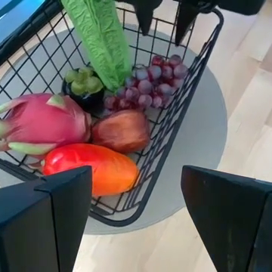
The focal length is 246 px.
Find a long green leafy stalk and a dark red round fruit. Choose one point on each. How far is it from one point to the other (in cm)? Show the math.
Long green leafy stalk: pixel (100, 38), depth: about 30.3 cm
Dark red round fruit: pixel (121, 130), depth: about 28.7 cm
Difference in the image plane: about 11.7 cm
Depth difference = 30.3 - 28.7 = 1.6 cm
Total distance = sqrt(difference in the image plane^2 + depth difference^2) = sqrt(11.7^2 + 1.6^2) = 11.8 cm
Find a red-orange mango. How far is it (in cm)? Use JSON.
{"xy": [111, 171], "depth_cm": 25.1}
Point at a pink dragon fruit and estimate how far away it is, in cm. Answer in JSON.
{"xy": [40, 121], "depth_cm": 24.9}
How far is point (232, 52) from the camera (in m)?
0.432
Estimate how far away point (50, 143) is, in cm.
25.0
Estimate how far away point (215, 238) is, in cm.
8.4
